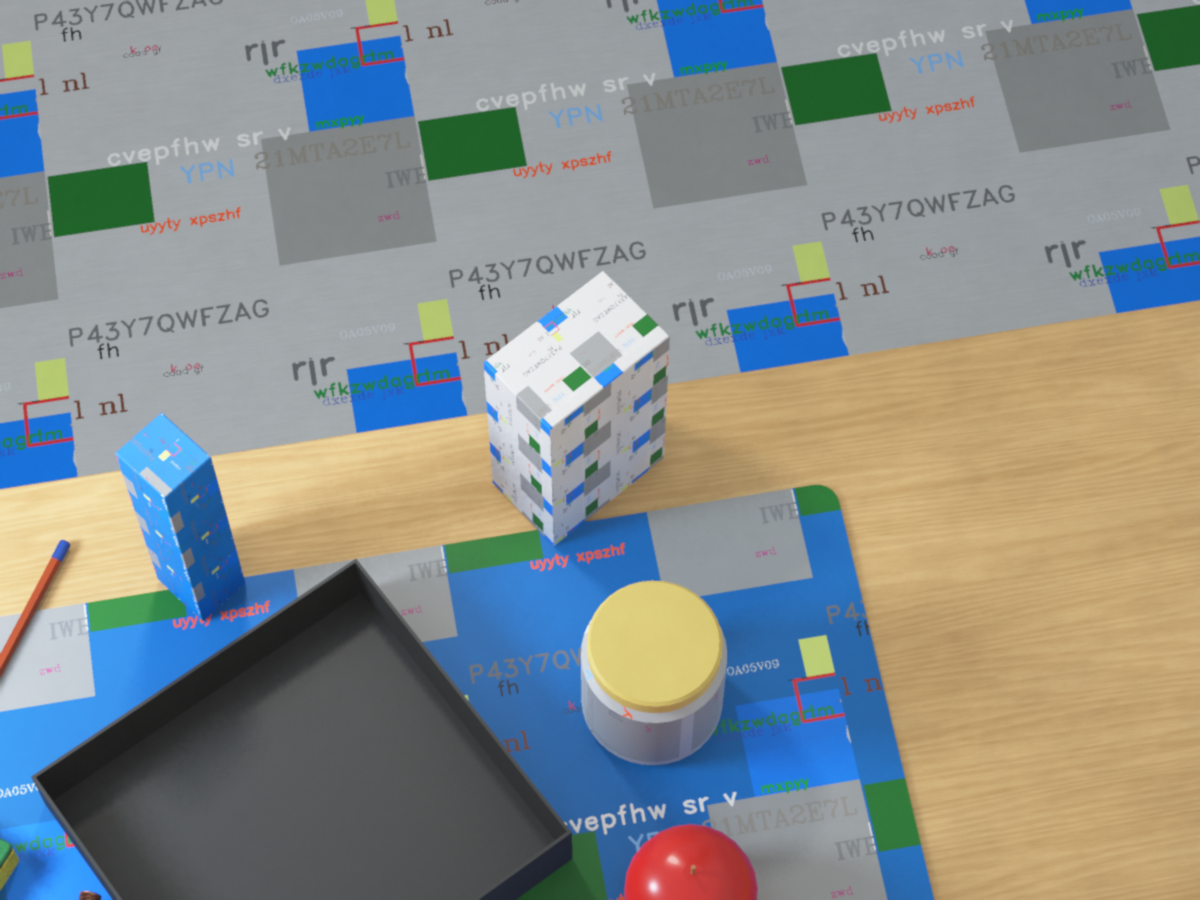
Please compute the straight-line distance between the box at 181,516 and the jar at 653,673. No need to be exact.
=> Straight line: 1 ft.
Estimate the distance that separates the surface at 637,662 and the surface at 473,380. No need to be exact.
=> Looks like 4 ft.
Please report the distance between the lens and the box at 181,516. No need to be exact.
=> I'd estimate 6 ft.
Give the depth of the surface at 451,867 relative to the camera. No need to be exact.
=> It's 6 ft away.
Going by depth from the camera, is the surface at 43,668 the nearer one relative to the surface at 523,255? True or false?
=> True.
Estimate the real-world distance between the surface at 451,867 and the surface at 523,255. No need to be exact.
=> Just about 4 ft.
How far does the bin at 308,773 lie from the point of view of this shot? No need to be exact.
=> Roughly 6 ft.
